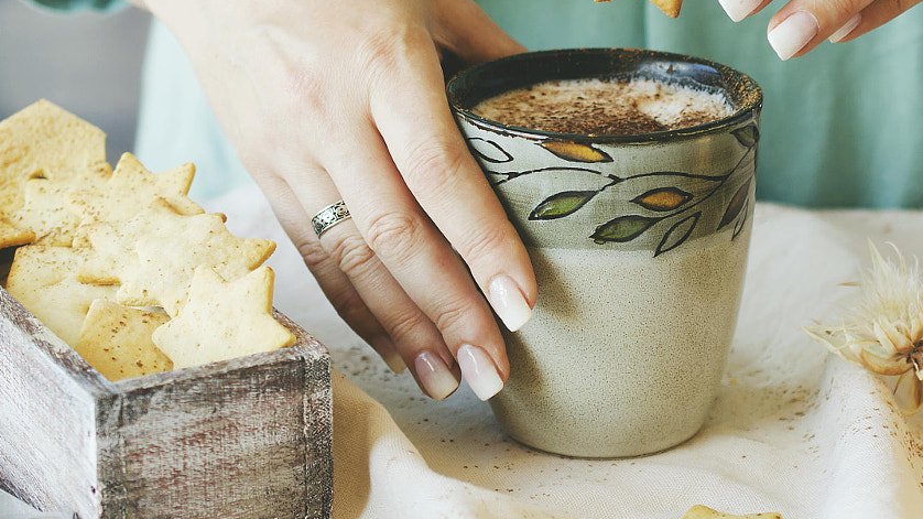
How far off is the ceramic cup located at (x=618, y=255) from whoever took this picture? No need to be exact.
47 cm
how far away is the weathered wooden box located at (x=113, y=426) from the camera in this shot
No need to be exact.
42 cm
Okay, and how long is the ceramic cup located at (x=618, y=255)? No need to be exact.
11 cm
